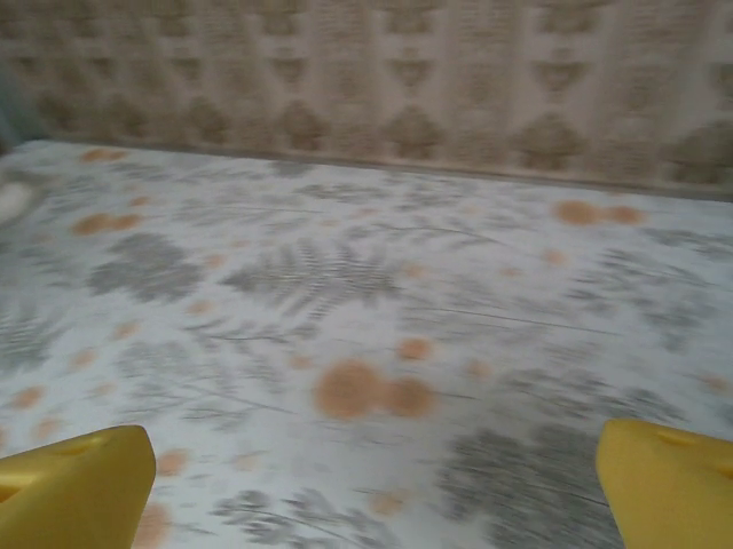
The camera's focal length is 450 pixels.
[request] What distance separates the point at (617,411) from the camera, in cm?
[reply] 27.1 centimeters
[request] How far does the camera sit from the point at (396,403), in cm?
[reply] 29.2 centimeters
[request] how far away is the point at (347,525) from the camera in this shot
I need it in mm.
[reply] 242 millimeters
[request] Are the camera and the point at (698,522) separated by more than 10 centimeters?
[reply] no
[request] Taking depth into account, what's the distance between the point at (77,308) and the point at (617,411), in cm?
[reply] 43.1 centimeters
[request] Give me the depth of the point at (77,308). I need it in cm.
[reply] 39.1 centimeters
